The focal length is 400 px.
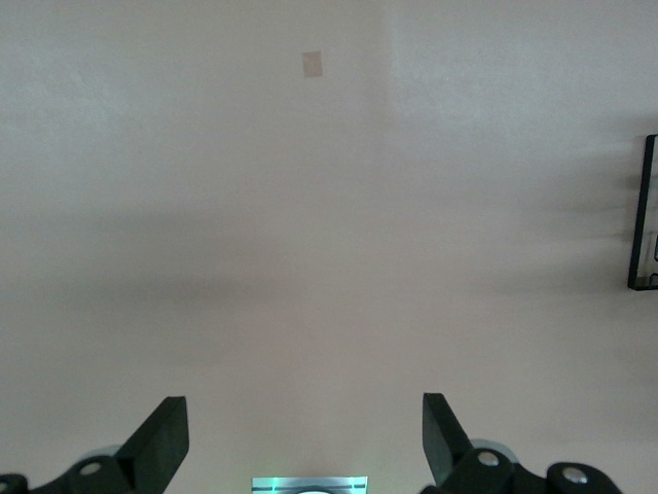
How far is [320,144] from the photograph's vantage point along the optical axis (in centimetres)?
52.8

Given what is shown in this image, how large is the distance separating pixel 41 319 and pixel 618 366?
88.8 centimetres

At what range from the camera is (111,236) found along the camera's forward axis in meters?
0.547

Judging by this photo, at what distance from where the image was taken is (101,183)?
52.8 cm

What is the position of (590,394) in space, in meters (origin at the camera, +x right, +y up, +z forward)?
(0.422, -0.234, 0.645)

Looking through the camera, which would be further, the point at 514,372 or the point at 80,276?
the point at 514,372

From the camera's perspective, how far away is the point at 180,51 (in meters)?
0.492

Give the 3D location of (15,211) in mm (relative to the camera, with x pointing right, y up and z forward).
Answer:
(-426, 54, 532)

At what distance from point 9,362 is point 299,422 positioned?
0.443 m

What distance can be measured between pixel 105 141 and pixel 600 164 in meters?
0.671

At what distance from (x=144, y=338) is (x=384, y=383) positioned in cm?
36.9

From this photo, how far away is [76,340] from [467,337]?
1.919 feet

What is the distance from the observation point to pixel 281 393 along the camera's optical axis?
62.0 cm

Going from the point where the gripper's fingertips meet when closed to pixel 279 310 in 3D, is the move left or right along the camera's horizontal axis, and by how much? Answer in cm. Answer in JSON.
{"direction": "left", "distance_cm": 6.7}

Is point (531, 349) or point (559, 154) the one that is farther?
point (531, 349)

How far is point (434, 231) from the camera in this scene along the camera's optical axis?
56.4cm

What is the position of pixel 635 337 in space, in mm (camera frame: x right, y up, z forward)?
(478, -135, 622)

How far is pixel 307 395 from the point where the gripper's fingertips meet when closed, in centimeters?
48.8

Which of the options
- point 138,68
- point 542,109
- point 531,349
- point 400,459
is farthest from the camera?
point 400,459

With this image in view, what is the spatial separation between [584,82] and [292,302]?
495 mm

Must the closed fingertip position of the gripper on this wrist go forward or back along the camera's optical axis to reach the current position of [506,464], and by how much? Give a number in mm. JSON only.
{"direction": "back", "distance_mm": 62}

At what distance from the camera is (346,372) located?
615 mm

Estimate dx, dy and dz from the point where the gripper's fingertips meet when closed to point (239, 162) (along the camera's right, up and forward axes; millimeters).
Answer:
(-113, 181, 365)

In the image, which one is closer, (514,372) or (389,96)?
(389,96)

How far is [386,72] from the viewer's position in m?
0.508

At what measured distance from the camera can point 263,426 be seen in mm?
634

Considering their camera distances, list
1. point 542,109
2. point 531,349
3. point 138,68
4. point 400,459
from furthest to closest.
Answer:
point 400,459, point 531,349, point 542,109, point 138,68
